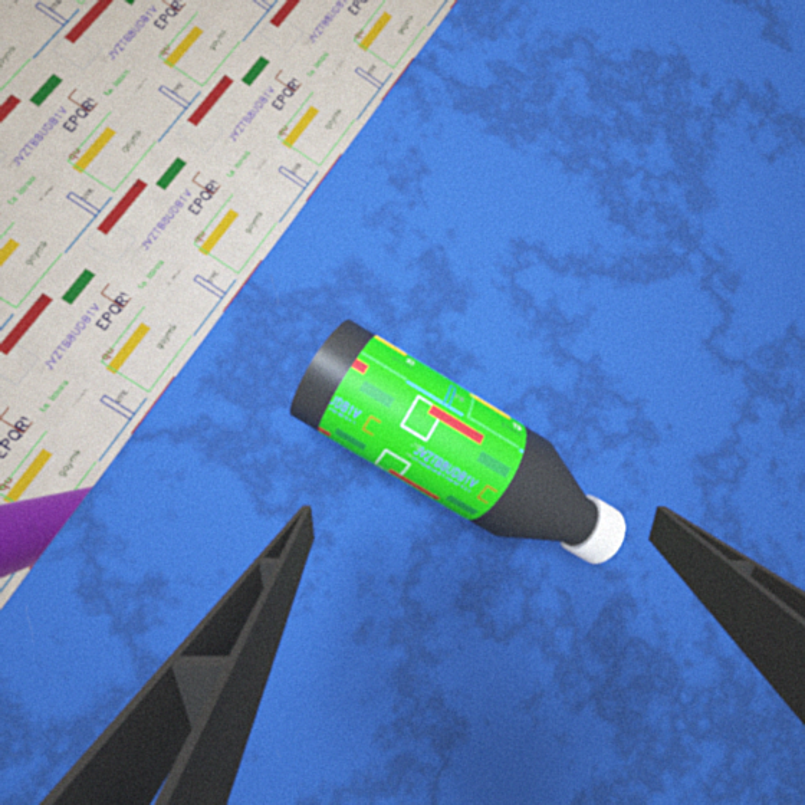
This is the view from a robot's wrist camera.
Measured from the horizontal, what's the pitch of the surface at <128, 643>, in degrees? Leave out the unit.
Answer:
0
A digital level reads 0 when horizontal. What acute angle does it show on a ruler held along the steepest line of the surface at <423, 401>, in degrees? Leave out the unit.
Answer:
17
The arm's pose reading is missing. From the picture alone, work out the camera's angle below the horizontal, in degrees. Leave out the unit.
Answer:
83
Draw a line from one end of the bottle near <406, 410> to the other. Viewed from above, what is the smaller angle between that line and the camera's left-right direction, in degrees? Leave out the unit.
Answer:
31
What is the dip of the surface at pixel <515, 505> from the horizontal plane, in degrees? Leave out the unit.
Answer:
22
